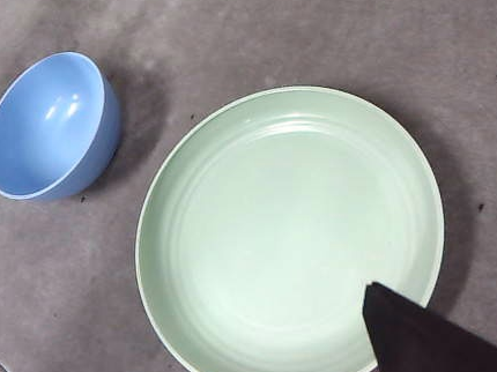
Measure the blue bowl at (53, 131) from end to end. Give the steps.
True size ≈ 13.1 cm
Edges: (5, 196), (98, 72)
Apparent size = √((98 − 5)² + (196 − 72)²) = 155 px
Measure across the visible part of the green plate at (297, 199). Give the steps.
True size ≈ 19.7 cm
Edges: (184, 366), (390, 118)
Apparent size = √((390 − 184)² + (366 − 118)²) = 322 px
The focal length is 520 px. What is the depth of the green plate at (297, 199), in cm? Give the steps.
Depth = focal length × true size ÷ apparent size = 520 × 19.7 ÷ 322 = 31.8 cm
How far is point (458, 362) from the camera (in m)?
0.087
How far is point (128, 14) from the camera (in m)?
0.519
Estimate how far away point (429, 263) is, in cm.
28.1
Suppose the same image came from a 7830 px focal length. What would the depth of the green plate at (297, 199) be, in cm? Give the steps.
Depth = focal length × true size ÷ apparent size = 7830 × 19.7 ÷ 322 = 479.0 cm
